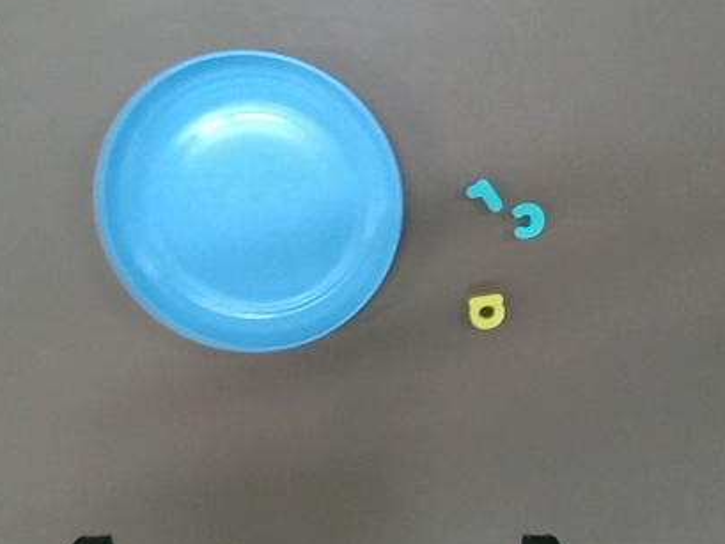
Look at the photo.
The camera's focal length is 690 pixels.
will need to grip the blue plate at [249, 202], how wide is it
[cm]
~20 centimetres

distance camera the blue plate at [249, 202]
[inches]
~18 inches

